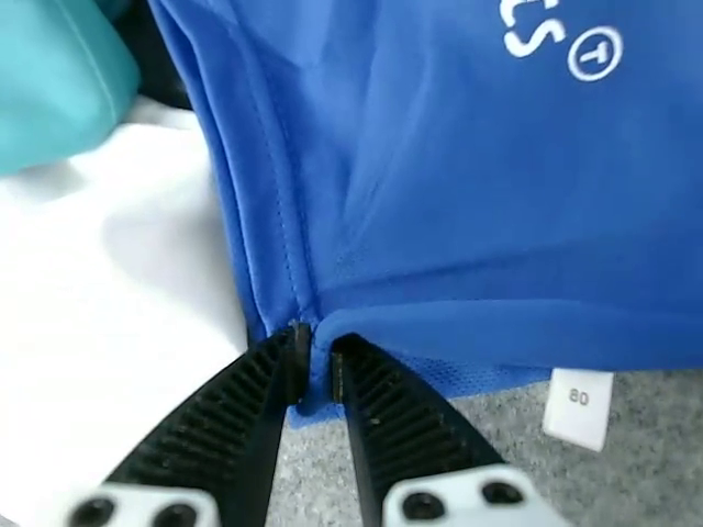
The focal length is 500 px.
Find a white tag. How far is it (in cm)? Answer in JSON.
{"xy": [579, 410], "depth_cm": 14.4}
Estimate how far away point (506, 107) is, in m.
0.131
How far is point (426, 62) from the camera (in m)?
0.130
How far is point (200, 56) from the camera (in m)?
0.128
